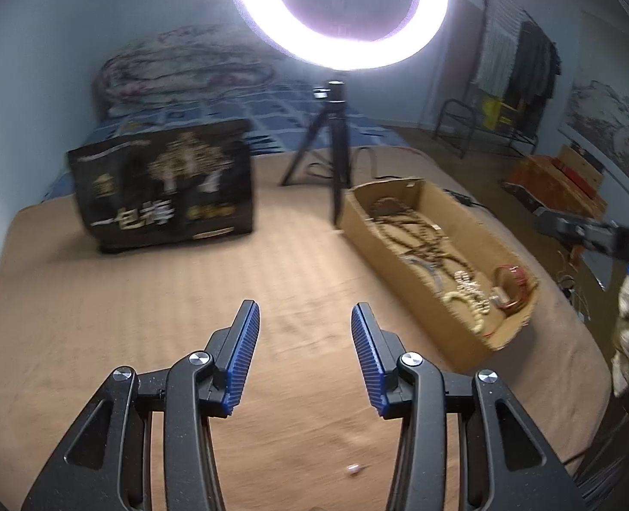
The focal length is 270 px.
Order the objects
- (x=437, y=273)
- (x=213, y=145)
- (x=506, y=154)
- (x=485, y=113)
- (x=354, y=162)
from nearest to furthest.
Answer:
(x=213, y=145) → (x=437, y=273) → (x=354, y=162) → (x=485, y=113) → (x=506, y=154)

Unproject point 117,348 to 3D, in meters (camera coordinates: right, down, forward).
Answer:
(-0.197, 0.098, 0.201)

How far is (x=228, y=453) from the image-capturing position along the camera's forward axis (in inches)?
6.41

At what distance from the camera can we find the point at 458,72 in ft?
5.25

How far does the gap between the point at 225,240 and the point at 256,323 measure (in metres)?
0.24

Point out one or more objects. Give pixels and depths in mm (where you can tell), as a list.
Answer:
- tan blanket [130,313]: 232 mm
- black bag [165,188]: 265 mm
- folded patterned quilt [186,68]: 704 mm
- black tripod [339,140]: 332 mm
- lit ring light [339,17]

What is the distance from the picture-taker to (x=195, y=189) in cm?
27.8

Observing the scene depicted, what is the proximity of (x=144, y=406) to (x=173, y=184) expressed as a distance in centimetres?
26.4

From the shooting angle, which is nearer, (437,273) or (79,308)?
(79,308)

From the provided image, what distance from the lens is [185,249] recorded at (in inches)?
12.09

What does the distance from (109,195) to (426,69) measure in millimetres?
2175

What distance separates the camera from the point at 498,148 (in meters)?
2.07

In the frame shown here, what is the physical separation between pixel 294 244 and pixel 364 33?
0.947 feet

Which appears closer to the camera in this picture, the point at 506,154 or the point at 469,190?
the point at 469,190

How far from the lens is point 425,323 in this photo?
10.32 inches

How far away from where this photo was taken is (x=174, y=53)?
2.074ft

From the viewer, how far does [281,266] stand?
1.023ft

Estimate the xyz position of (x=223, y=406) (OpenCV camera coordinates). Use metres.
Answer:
(-0.026, 0.045, 0.066)
